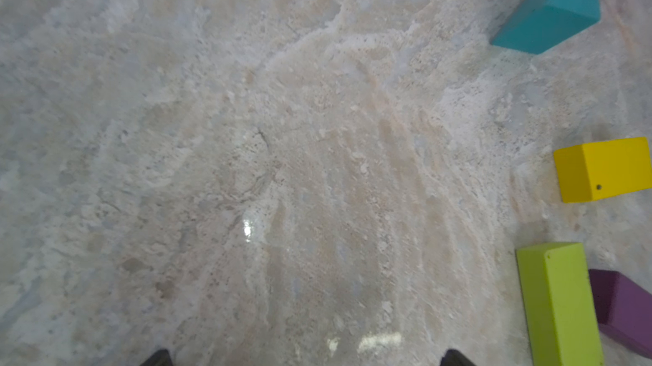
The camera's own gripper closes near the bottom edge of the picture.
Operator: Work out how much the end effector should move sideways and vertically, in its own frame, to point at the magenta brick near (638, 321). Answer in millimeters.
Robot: 182 right / 37 down
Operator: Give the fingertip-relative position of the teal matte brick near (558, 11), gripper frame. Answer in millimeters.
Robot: 122 right / 104 up / 99 forward
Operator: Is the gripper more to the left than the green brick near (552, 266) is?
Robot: yep
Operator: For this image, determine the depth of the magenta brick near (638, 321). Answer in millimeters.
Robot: 154
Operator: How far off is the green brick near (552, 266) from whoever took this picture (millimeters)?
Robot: 138
